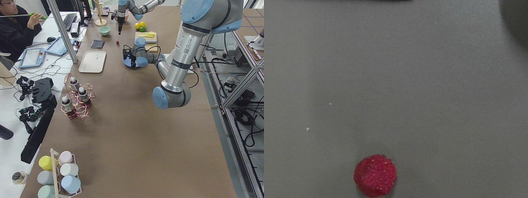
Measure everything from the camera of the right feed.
In camera coordinates, the strawberry near [375, 176] has a depth of 0.213 m.
The strawberry near [375, 176] measures 0.031 m across.
